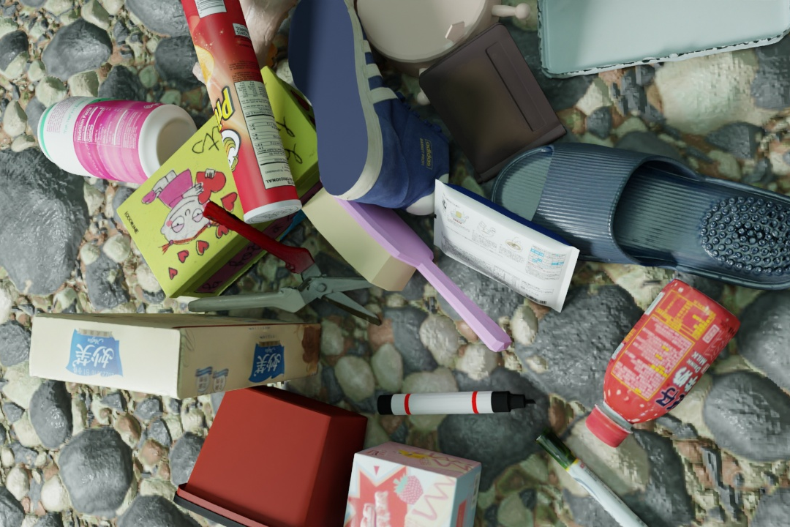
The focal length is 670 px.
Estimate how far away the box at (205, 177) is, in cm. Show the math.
Opposite edges: (148, 266), (310, 108)
True span ≈ 22.9 cm
Span in pixels = sqrt((310 - 148)^2 + (266 - 108)^2) = 226 px
Depth = focal length * true span / span in pixels = 670 * 22.9 / 226 = 67.9 cm
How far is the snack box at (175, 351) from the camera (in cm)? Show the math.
Opposite edges: (28, 356), (318, 356)
True span ≈ 26.1 cm
Span in pixels = 318 - 28 = 290 px
Depth = focal length * true span / span in pixels = 670 * 26.1 / 290 = 60.3 cm
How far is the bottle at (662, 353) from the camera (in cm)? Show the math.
Opposite edges: (709, 298), (599, 439)
True span ≈ 14.1 cm
Span in pixels = sqrt((709 - 599)^2 + (439 - 298)^2) = 179 px
Depth = focal length * true span / span in pixels = 670 * 14.1 / 179 = 52.8 cm
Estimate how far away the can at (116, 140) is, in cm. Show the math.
Opposite edges: (40, 117), (195, 132)
True span ≈ 17.1 cm
Span in pixels = sqrt((195 - 40)^2 + (132 - 117)^2) = 156 px
Depth = focal length * true span / span in pixels = 670 * 17.1 / 156 = 73.4 cm
